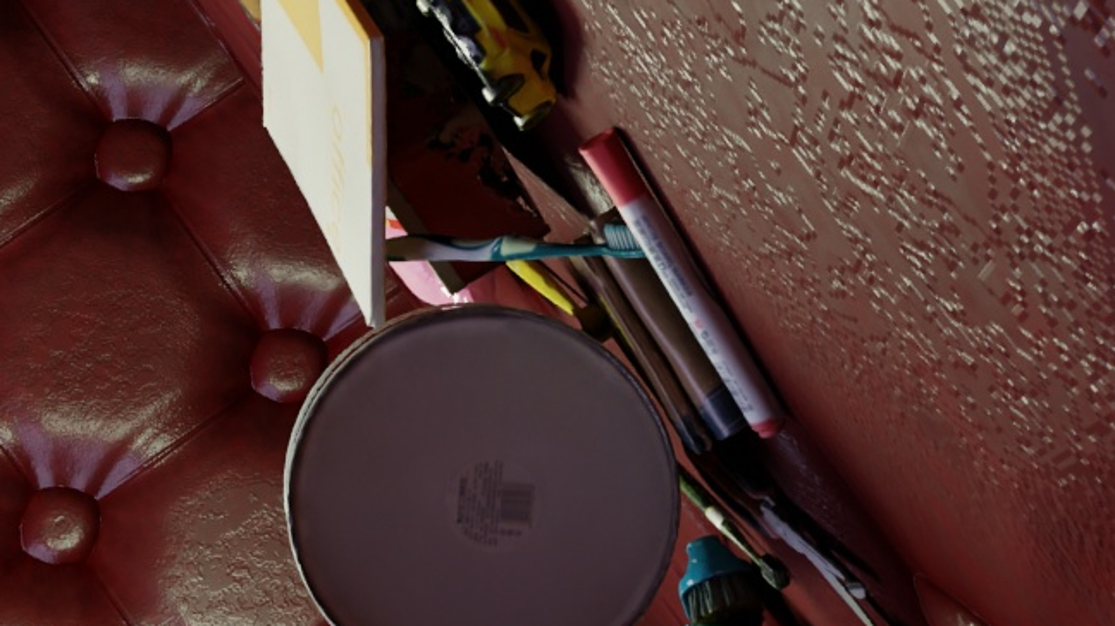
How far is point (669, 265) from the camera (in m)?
0.631
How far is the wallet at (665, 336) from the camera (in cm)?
73.2
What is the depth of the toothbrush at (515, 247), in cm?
70.6
